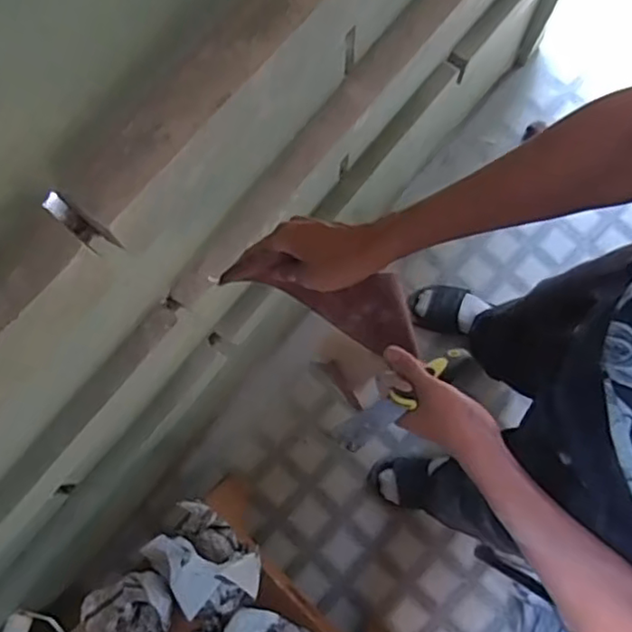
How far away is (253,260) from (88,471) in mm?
526

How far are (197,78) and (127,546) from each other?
4.176ft

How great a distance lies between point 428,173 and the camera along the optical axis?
5.537ft

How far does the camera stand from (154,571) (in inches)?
38.32

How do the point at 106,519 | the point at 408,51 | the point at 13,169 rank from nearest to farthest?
the point at 13,169
the point at 408,51
the point at 106,519

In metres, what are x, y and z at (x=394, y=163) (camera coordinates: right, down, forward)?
(0.207, -0.404, 1.648)

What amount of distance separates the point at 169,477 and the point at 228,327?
618 mm

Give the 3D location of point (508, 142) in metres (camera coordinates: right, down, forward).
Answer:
(0.516, -0.466, 1.673)

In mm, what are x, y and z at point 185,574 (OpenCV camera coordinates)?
(-186, 369, 918)

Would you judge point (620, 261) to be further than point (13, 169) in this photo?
Yes

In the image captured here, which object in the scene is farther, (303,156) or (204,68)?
(303,156)

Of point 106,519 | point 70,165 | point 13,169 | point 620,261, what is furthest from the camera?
point 106,519

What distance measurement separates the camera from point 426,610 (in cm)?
142.4

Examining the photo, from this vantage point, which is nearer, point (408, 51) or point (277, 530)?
point (408, 51)

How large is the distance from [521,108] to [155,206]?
4.666ft

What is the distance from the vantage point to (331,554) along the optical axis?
1.457m

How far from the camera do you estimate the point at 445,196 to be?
1.714 ft

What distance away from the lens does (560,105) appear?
1.696 meters

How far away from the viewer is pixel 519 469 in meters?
0.577

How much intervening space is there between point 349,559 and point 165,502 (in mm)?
445

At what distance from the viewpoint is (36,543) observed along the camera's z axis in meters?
0.991

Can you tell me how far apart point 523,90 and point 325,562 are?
1274 millimetres

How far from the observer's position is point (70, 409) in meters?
0.650
